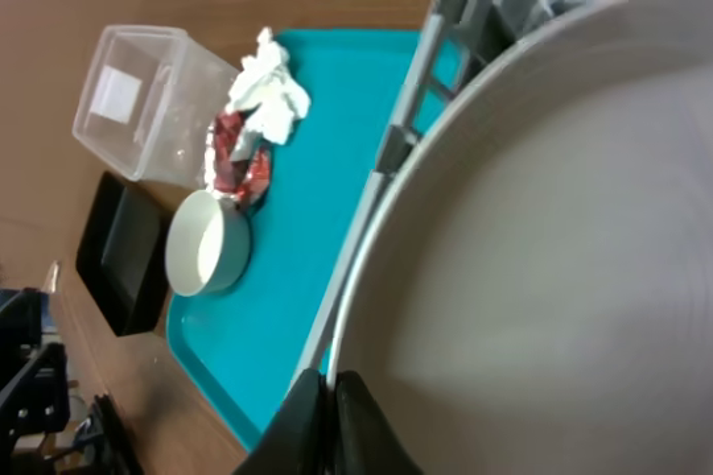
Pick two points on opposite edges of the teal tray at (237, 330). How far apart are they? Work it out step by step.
True size ~ 41.2 cm
Opposite edges: (209, 399), (350, 30)
Size in pixels = sqrt((350 - 209)**2 + (399 - 30)**2) = 395 px
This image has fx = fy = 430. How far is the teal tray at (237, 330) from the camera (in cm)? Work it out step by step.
Distance = focal length * true size / size in pixels = 430 * 41.2 / 395 = 44.9 cm
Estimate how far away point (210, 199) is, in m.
0.495
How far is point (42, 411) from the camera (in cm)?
38.5
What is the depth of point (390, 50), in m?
0.390
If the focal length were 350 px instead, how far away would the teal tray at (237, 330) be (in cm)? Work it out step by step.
Distance = focal length * true size / size in pixels = 350 * 41.2 / 395 = 36.5 cm
